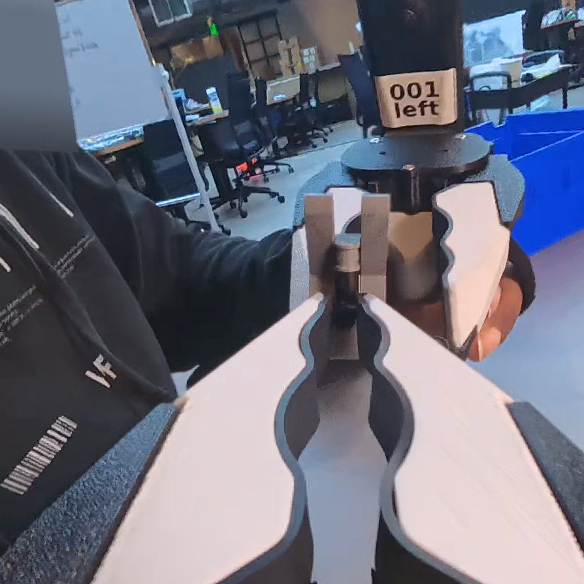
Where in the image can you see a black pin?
(343, 294)

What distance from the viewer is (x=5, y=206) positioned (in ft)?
1.066

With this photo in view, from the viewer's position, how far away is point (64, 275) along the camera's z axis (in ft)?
1.060

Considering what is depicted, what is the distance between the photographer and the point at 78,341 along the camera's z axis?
0.302 m

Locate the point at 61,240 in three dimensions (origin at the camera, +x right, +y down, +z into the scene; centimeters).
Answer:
(-13.7, -2.7, 34.2)

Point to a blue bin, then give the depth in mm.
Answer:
(573, 193), 521 mm

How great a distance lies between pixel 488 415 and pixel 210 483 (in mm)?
48

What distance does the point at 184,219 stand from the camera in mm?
4438

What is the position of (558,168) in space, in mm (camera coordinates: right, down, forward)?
(257, -115, 497)

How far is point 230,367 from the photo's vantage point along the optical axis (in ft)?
0.346

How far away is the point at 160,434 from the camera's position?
8.9cm

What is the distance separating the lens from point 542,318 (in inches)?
15.77

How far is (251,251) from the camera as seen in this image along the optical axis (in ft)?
1.504
